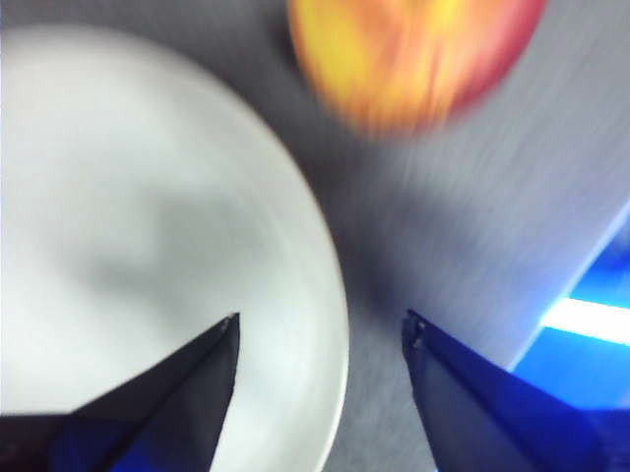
Question: i need the depth for the bare counter at x=463, y=237
A) 55 mm B) 283 mm C) 164 mm D) 95 mm
Answer: C

Question: Depth estimate for pixel x=286, y=304, please.
A) 396 mm B) 173 mm C) 262 mm
Answer: B

Question: Estimate the camera's range to pixel x=76, y=55.
A) 74 mm B) 163 mm
Answer: B

Question: Given 100 mm, is pixel x=89, y=23 nearer the camera than that?
A) Yes B) No
Answer: B

Question: Determine whether pixel x=603, y=118 is located at a distance greater than 400 mm from the camera.
A) No B) Yes
Answer: A

Question: Does pixel x=216, y=346 appear deeper in the image than pixel x=182, y=288?
A) No B) Yes
Answer: A

Question: Can you tell how far pixel x=409, y=95 is from the camera?
A) 245 mm B) 121 mm C) 172 mm D) 348 mm
Answer: B

